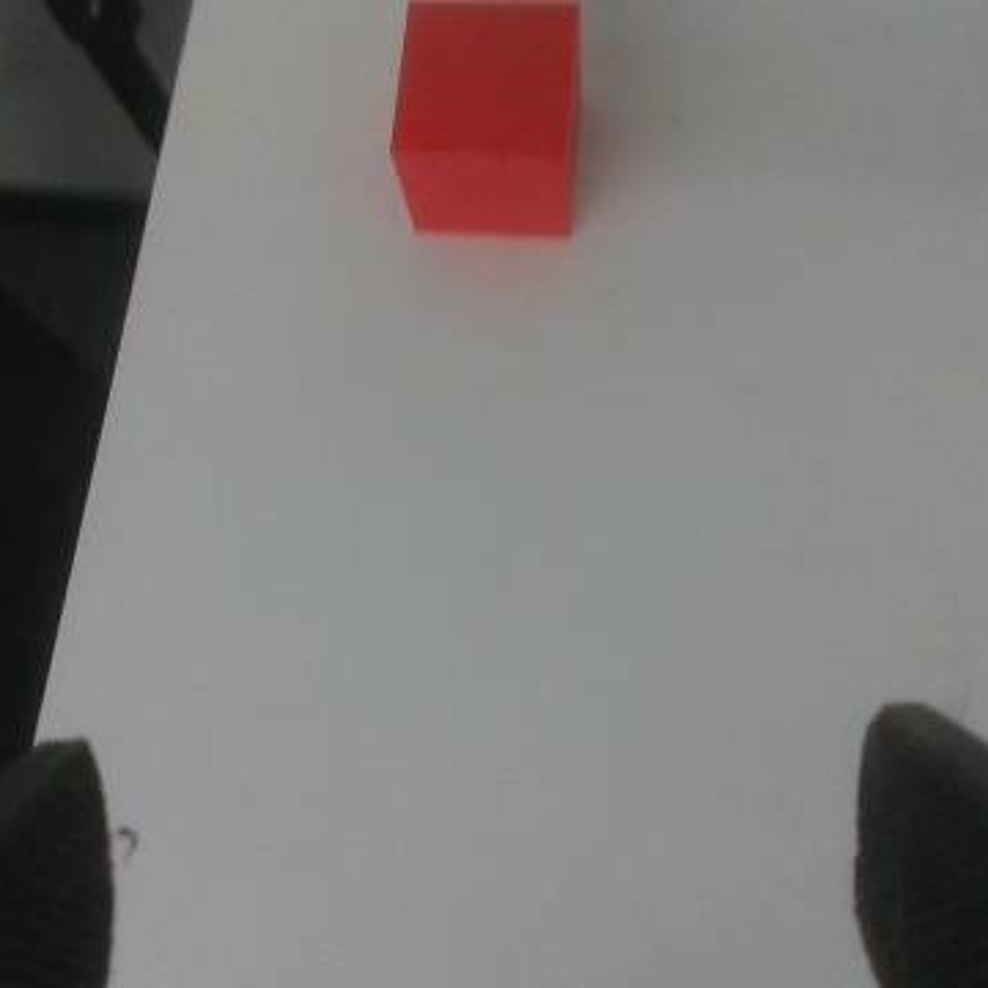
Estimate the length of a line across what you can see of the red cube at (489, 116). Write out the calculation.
Real size ≈ 5.0 cm
Opposite edges: (396, 112), (577, 120)
Size in pixels = √((577 - 396)² + (120 - 112)²) = 181 px
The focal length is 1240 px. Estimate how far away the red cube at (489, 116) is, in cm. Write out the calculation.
Distance from the camera = focal length × real size / size in pixels = 1240 × 5.0 / 181 = 34.3 cm
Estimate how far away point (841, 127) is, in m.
0.378
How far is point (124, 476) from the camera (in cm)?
38.2
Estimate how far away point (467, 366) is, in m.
0.375
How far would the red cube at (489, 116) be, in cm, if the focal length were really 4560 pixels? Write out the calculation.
Distance from the camera = focal length × real size / size in pixels = 4560 × 5.0 / 181 = 126.0 cm
